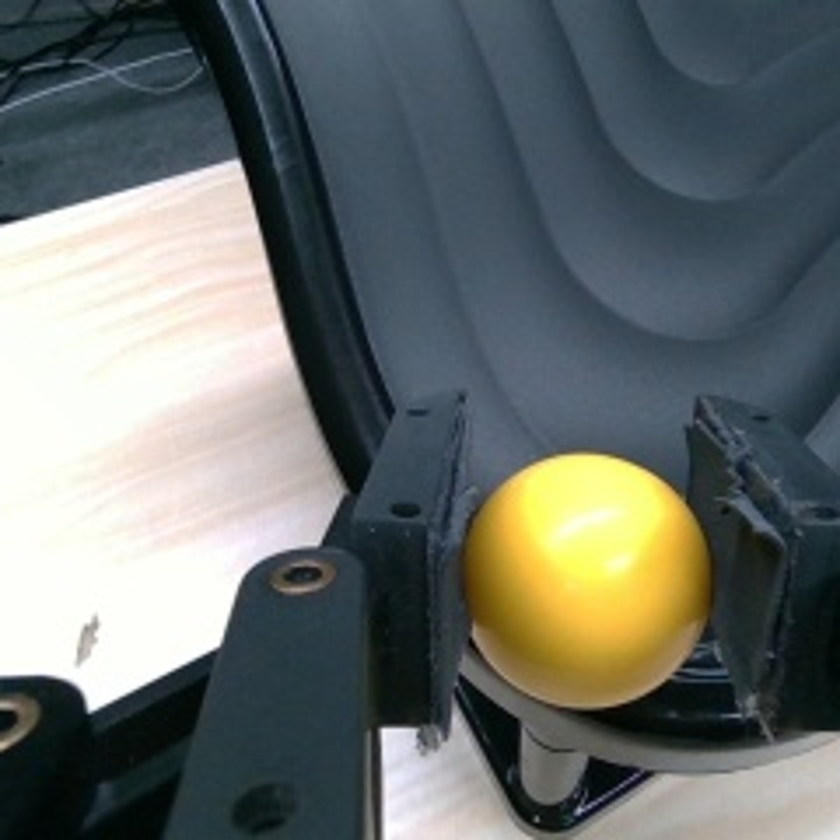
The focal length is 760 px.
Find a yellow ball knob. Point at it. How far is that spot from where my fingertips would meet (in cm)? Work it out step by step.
Where the fingertips would meet: pixel (580, 470), depth ~ 11.4 cm
Yellow ball knob: pixel (582, 579), depth ~ 8.3 cm
Ahead = object depth - fingertip depth = 8.3 - 11.4 = -3.1 cm
Right of the fingertips ~ -0.2 cm
Down from the fingertips ~ 1.0 cm
Straight-line distance = sqrt(ahead**2 + right**2 + down**2) = sqrt((-3.1)**2 + (-0.2)**2 + 1.0**2) = 3.3 cm
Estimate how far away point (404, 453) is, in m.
0.09
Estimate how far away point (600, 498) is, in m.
0.09
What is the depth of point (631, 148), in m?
0.17
